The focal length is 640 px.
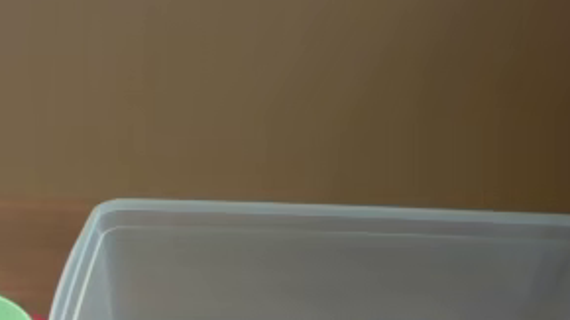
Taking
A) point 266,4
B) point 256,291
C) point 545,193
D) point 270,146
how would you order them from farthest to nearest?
point 545,193 → point 270,146 → point 266,4 → point 256,291

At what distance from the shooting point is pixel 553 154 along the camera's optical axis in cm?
64.6

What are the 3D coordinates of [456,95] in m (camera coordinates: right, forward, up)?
(0.158, 0.615, 0.058)

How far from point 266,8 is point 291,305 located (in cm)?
27.5

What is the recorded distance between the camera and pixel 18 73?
0.565 metres

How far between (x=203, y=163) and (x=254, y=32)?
13.2cm

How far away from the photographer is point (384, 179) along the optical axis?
0.638 meters

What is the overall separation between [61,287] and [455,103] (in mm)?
439

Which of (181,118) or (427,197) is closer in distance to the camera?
(181,118)

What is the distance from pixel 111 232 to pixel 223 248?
69 millimetres

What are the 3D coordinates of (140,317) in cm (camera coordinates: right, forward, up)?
(-9.5, 40.4, -10.3)

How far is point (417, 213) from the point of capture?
401mm

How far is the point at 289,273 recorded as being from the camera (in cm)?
40.1

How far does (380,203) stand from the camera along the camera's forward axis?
0.646 meters

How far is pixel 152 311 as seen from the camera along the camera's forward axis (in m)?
0.406

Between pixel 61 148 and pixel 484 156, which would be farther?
pixel 484 156

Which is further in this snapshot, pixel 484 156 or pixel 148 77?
pixel 484 156

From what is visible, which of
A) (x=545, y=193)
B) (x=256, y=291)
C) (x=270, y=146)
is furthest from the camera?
(x=545, y=193)

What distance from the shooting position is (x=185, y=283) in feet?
1.316

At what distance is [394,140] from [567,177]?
18.2 cm

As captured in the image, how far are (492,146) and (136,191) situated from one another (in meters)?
0.347

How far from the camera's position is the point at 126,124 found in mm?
592

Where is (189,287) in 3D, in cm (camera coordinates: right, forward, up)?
(-6.2, 40.2, -8.2)
